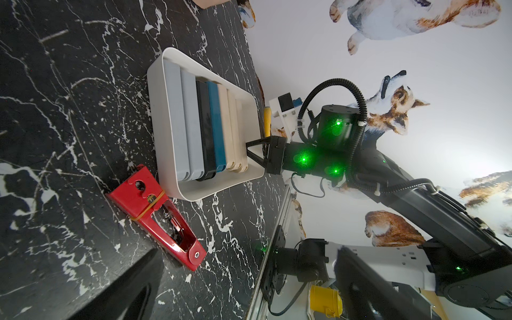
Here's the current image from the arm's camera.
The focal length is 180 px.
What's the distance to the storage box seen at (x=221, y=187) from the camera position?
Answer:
29.2 cm
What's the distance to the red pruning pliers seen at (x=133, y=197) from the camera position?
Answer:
18.4 cm
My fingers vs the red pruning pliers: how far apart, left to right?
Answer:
left 12.0 cm
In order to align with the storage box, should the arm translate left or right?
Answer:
left
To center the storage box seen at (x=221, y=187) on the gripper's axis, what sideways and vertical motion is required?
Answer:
left 4.6 cm / down 8.7 cm
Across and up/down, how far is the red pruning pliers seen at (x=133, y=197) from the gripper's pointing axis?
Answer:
left 12.0 cm / down 3.0 cm
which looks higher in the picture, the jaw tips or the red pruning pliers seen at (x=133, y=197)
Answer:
the red pruning pliers seen at (x=133, y=197)
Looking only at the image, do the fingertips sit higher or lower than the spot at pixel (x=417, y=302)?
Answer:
higher
